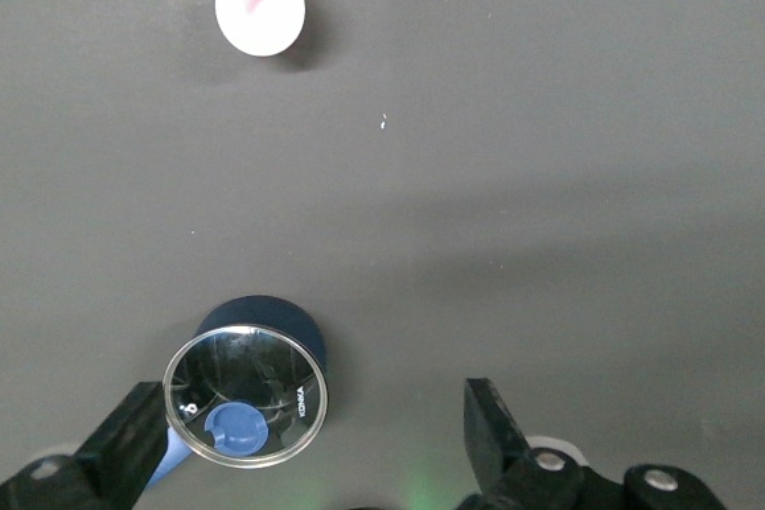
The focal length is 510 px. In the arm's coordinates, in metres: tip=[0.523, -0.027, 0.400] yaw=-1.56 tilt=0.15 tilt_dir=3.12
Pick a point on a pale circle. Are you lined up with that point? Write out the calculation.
Pale circle: pixel (260, 9)
Spot straight below the gripper: (341, 187)
Error right in the image ≈ -0.073 m
Error up in the image ≈ 0.181 m
Image right, in the arm's axes = (cos(yaw), sin(yaw)) = (cos(-1.56), sin(-1.56)) = (0.011, -1.000)
Image up, in the arm's axes = (-sin(yaw), cos(yaw)) = (1.000, 0.011)
Move = error right × image right + error up × image up = -0.073 × (0.011, -1.000) + 0.181 × (1.000, 0.011) = (0.180, 0.075) m
New position = tip + move = (0.523, -0.027) + (0.180, 0.075) = (0.703, 0.048) m
Length of the move = √(0.180² + 0.075²) = 0.195 m
Lined up (within 0.02 m)? 0.195 ≥ 0.02, so no
